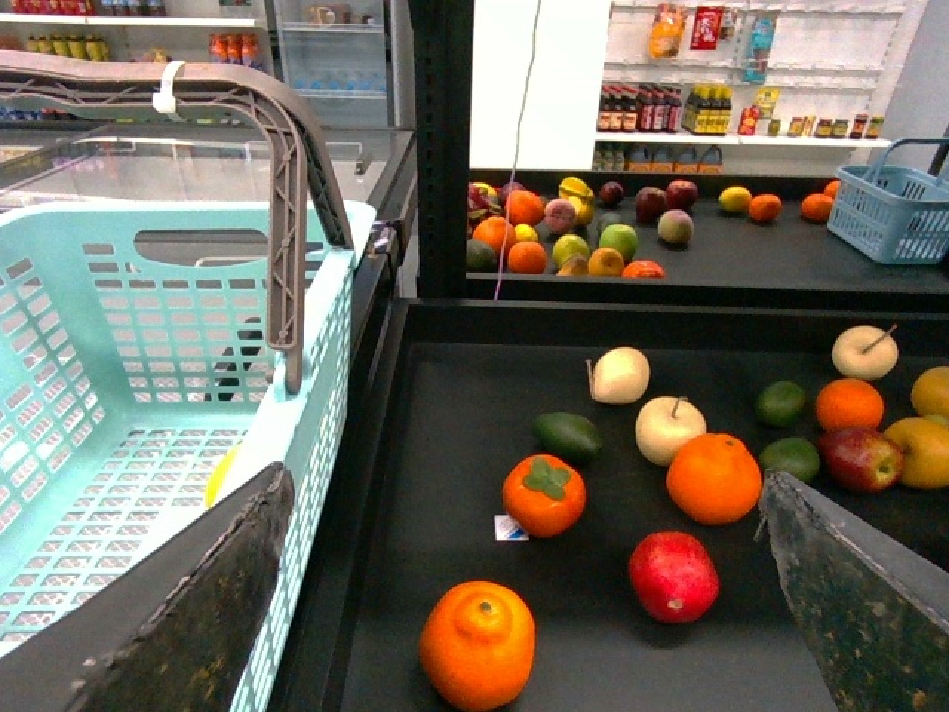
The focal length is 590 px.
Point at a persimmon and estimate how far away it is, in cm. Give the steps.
Location: (544, 496)
Opposite edges: (515, 466), (574, 524)
Span in the image = √((574 − 515)² + (524 − 466)²) = 83 px
Actual span ≈ 8.4 cm
Depth = focal length × actual span / span in the image = 590 × 8.4 / 83 = 59.7 cm
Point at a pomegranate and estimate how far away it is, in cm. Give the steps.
Location: (672, 576)
Opposite edges: (636, 596), (709, 559)
Span in the image = √((709 − 636)² + (596 − 559)²) = 82 px
Actual span ≈ 7.2 cm
Depth = focal length × actual span / span in the image = 590 × 7.2 / 82 = 51.8 cm
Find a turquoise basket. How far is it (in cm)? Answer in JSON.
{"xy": [119, 373], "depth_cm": 51.2}
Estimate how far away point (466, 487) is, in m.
0.68
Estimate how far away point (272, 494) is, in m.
0.09
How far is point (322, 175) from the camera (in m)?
0.29
